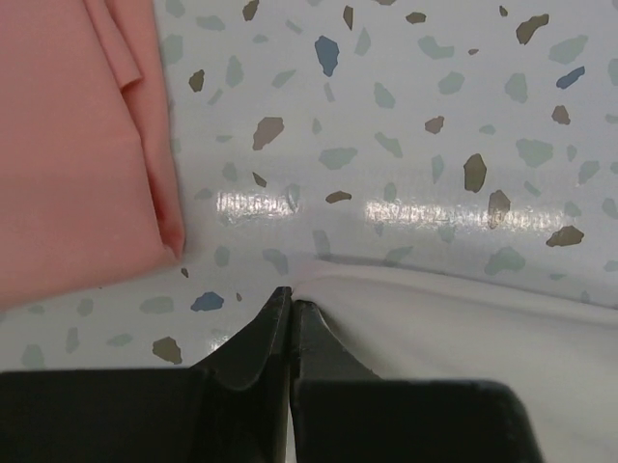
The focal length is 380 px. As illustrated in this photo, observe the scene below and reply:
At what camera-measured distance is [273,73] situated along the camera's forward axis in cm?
20.7

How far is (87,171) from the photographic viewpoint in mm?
191

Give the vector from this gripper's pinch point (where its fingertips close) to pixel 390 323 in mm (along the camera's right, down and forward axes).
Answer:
(46, 21, 43)

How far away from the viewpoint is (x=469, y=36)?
0.653ft

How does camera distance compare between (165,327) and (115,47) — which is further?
(165,327)

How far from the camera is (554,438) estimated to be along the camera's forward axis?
0.669ft

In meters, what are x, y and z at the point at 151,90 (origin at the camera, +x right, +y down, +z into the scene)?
(-0.090, -0.079, 0.205)

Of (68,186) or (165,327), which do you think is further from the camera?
(165,327)

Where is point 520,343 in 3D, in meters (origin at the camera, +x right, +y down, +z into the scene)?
(0.107, 0.057, 0.194)

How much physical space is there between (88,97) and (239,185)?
88 millimetres

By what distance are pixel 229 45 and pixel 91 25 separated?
68 millimetres

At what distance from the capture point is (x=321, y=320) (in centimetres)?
10.7

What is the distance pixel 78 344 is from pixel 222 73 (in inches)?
7.14

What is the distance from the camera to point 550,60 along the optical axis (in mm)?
197

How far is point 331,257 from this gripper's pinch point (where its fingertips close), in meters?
0.067

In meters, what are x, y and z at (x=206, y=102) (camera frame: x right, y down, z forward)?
(-0.061, -0.074, 0.210)

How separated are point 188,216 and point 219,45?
3.81 inches

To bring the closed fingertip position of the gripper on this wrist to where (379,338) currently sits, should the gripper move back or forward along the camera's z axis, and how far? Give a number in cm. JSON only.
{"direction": "forward", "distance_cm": 4.2}

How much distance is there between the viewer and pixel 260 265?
8.44 inches

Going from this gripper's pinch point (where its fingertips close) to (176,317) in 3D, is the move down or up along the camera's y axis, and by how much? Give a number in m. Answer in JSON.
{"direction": "down", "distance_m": 0.024}

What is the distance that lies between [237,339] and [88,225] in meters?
0.141

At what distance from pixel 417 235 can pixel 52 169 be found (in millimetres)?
195

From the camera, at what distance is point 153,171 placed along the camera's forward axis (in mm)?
199

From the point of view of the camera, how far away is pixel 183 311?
219mm

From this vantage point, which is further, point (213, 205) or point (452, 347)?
point (213, 205)
